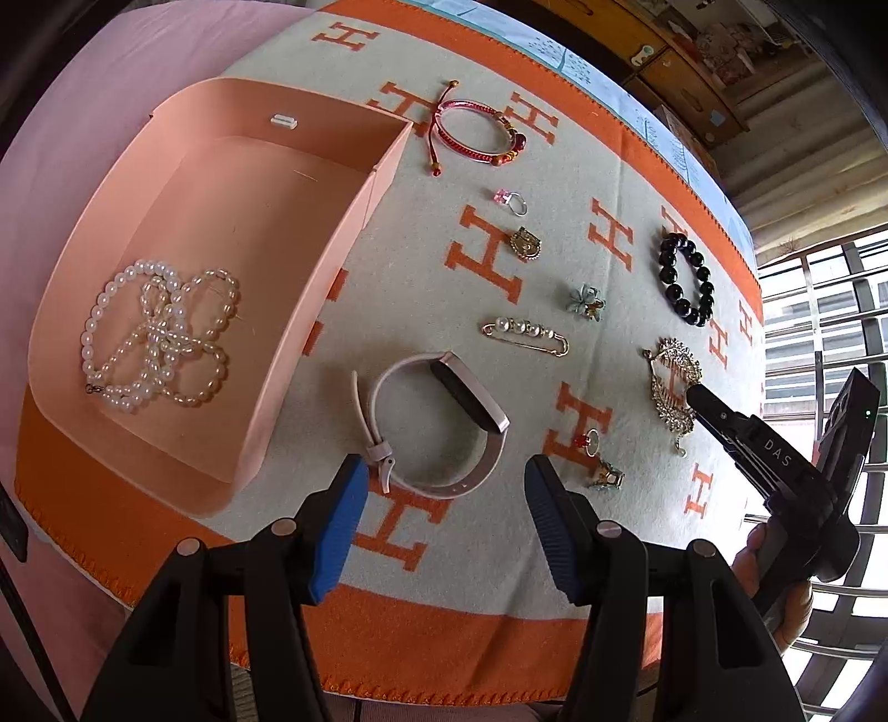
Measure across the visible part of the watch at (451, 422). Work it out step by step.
Physical span ≈ 6.2 cm
Opposite edges: (367, 442), (502, 411)
Apparent span = sqrt((502 - 367)^2 + (442 - 411)^2) = 139 px
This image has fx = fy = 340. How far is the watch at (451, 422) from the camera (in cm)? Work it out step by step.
Depth = focal length * physical span / apparent span = 340 * 6.2 / 139 = 15.2 cm
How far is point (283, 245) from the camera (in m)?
0.142
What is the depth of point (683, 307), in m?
0.225
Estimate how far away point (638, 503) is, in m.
0.201
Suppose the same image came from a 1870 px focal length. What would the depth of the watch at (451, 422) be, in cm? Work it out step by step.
Depth = focal length * physical span / apparent span = 1870 * 6.2 / 139 = 83.4 cm
